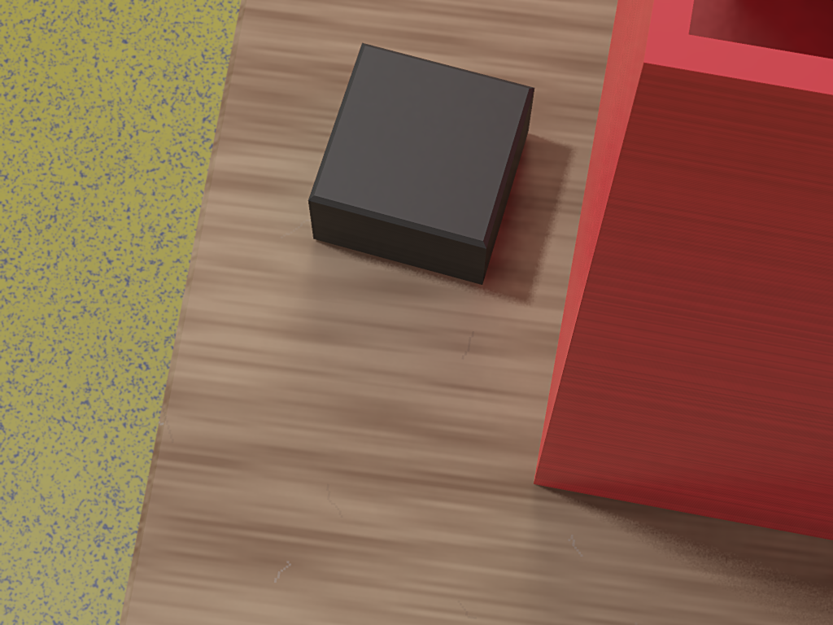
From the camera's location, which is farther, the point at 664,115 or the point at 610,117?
the point at 610,117

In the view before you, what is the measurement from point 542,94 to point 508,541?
0.407 ft

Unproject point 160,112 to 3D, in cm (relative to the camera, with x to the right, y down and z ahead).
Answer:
(-22.2, -17.3, 150.9)

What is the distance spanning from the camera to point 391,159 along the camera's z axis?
436mm

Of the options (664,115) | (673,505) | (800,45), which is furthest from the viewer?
(800,45)

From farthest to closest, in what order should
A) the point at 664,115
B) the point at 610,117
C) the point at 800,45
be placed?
the point at 800,45, the point at 610,117, the point at 664,115

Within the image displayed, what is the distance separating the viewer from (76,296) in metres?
1.450

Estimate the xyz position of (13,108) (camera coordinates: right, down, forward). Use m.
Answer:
(-0.350, -0.177, 1.510)

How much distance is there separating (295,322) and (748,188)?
0.688 feet

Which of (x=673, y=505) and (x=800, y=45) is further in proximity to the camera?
(x=800, y=45)

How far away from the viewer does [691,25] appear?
477 mm

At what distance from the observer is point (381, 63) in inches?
17.53

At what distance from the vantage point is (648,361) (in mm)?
336

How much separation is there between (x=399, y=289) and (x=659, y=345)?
137mm

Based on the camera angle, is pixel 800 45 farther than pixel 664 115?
Yes

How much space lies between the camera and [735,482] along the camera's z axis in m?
0.401

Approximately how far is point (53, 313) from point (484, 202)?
3.486ft

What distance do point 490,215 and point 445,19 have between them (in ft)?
0.252

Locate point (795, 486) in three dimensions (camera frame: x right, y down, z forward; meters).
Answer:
(0.086, 0.039, 0.394)

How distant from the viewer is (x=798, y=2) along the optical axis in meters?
0.480

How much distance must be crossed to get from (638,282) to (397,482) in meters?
0.150

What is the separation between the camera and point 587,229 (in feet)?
1.175

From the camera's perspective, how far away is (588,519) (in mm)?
432
